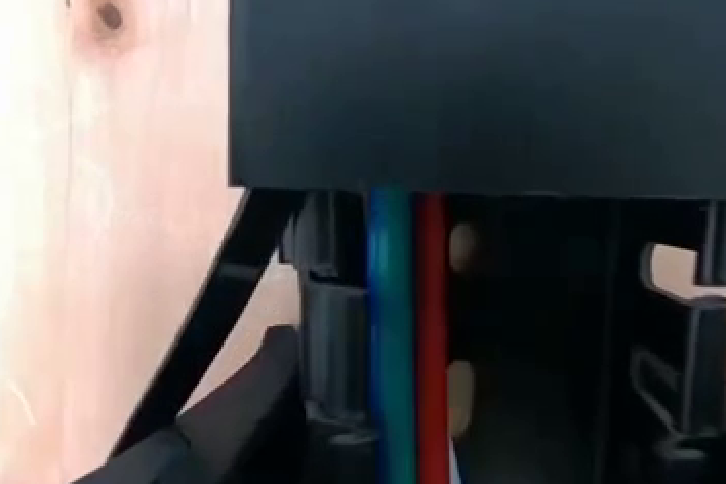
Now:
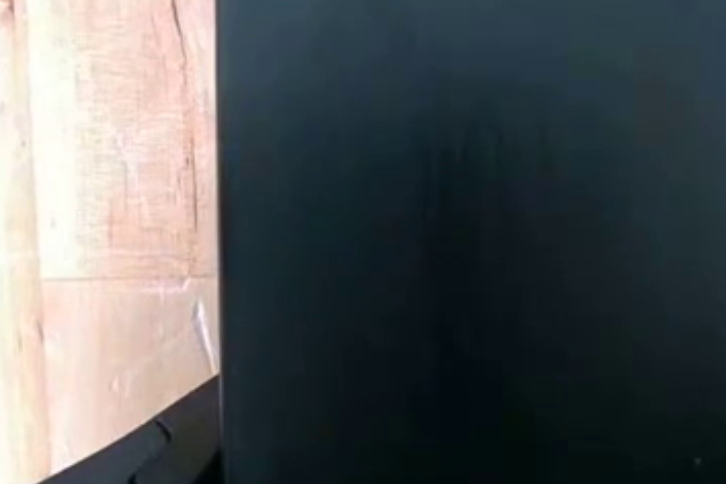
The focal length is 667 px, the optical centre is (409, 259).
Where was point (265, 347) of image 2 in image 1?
moved
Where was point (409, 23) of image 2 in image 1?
out of view
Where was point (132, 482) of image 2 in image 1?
on the gripper
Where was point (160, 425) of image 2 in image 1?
on the gripper
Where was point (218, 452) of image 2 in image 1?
on the gripper
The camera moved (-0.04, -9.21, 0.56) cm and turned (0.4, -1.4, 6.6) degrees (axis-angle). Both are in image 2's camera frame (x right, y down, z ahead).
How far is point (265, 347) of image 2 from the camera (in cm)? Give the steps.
Same point in image 1: it moved, so can't triangulate
Estimated depth ≈ 6.1 cm
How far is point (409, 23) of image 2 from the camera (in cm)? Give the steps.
Same point in image 1: out of view, so can't triangulate
Estimated depth ≈ 5.9 cm
